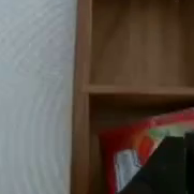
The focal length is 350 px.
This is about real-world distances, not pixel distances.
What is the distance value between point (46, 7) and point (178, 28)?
0.279 feet

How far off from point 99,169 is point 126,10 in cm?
10.1

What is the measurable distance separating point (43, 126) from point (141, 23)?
0.282 feet

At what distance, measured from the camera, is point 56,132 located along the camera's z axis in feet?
0.69

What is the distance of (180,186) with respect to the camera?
0.225 feet

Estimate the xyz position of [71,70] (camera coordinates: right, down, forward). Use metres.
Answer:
(-0.015, -0.017, 0.218)

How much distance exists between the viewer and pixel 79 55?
6.65 inches

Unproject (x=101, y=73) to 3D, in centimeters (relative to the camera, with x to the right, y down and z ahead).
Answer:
(0.3, -1.4, 20.4)

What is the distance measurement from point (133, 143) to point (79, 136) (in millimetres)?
27

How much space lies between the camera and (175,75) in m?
0.20

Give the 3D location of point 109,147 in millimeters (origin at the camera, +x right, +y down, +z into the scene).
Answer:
(7, 25, 172)

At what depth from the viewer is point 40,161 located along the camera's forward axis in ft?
0.67

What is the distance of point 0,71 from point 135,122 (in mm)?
93

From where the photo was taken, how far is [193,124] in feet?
0.54

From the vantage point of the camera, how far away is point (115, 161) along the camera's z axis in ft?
0.55

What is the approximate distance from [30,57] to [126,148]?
0.291ft

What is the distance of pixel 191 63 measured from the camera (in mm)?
198

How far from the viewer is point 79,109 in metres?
0.16
